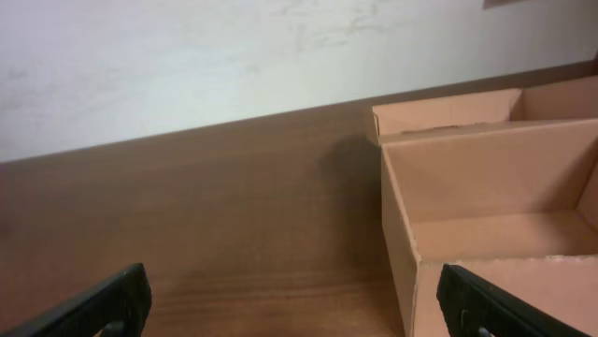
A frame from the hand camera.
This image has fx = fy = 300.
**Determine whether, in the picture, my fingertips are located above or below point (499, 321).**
Above

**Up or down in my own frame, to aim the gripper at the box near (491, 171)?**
Down

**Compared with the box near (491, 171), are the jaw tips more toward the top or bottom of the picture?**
Bottom

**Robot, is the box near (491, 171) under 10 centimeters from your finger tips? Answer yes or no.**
No

